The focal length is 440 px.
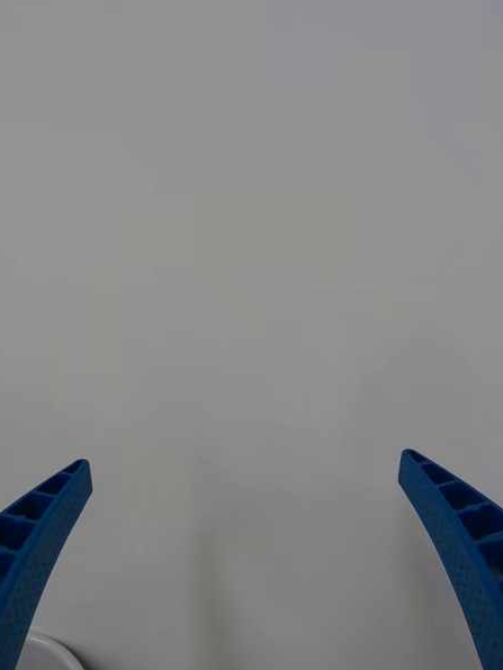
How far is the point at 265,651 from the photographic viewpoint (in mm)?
235

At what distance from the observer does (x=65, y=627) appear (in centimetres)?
27.2

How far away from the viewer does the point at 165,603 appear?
0.253 metres

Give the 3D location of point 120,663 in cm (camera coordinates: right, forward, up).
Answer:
(-7.9, 26.1, -19.9)

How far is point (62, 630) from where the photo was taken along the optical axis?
0.274 m

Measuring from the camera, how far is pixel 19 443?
0.278 metres

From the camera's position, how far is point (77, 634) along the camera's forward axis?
27.0cm

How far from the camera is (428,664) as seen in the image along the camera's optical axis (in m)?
0.219

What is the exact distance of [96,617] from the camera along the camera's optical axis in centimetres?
26.4

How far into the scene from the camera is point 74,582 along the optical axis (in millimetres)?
266
